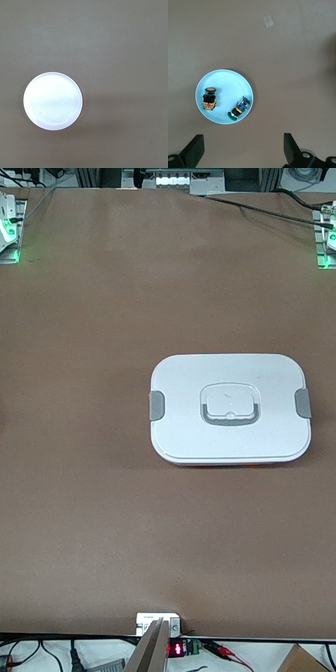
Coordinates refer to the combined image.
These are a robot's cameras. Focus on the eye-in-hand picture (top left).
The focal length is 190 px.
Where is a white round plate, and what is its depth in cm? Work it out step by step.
Position in the image: (52, 100)
Endpoints: (23, 101), (82, 101)
Apparent size = 82 − 23 = 59 px
True size ≈ 18.7 cm
Depth = focal length × true size / apparent size = 190 × 18.7 / 59 = 60.2 cm
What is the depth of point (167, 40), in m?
0.555
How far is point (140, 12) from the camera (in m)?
0.542
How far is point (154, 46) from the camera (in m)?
0.560
